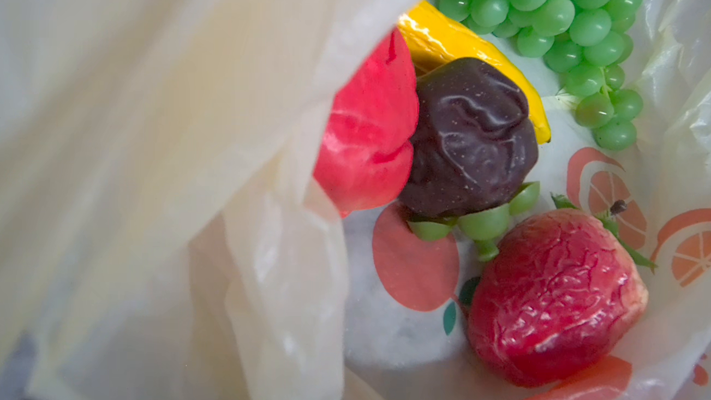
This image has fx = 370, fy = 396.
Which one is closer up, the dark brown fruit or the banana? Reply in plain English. In this photo, of the dark brown fruit and the banana, the one closer to the camera is the dark brown fruit.
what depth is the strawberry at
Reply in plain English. The strawberry appears at a camera distance of 12.8 centimeters.
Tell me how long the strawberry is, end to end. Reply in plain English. The longest visible dimension of the strawberry is 6.6 centimeters.
